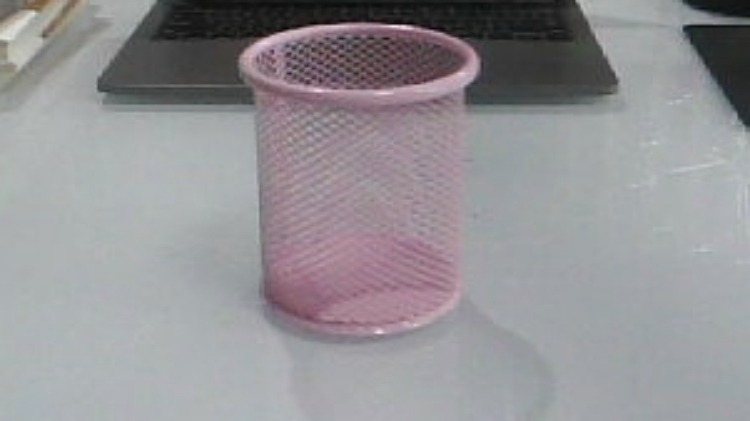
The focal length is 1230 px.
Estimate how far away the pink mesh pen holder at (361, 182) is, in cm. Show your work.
Edge pixels: (361, 23), (361, 340)
True size ≈ 13.1 cm
Apparent size = 340 - 23 = 317 px
Distance from the camera = focal length * true size / apparent size = 1230 * 13.1 / 317 = 50.8 cm
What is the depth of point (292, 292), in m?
0.468
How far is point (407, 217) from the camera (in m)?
0.447
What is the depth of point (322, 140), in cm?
43.4
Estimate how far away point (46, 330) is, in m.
0.476
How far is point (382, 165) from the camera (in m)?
0.436
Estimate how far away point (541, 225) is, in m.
0.561
